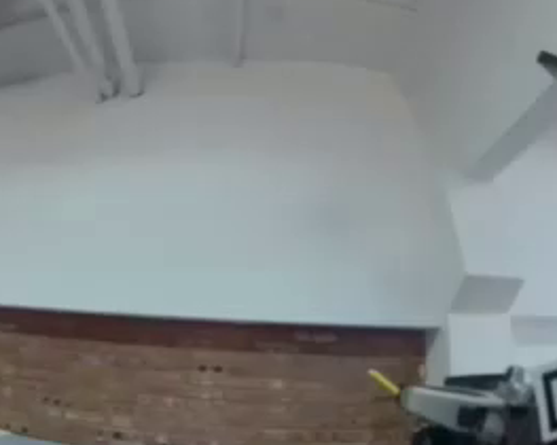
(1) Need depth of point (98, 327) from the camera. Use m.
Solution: 1.30 meters
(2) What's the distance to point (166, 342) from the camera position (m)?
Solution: 1.35 meters
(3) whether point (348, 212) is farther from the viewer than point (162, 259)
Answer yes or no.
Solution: Yes
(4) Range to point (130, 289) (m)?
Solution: 1.30 meters
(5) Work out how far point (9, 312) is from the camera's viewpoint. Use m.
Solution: 1.22 meters
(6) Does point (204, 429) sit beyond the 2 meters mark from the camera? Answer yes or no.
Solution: No
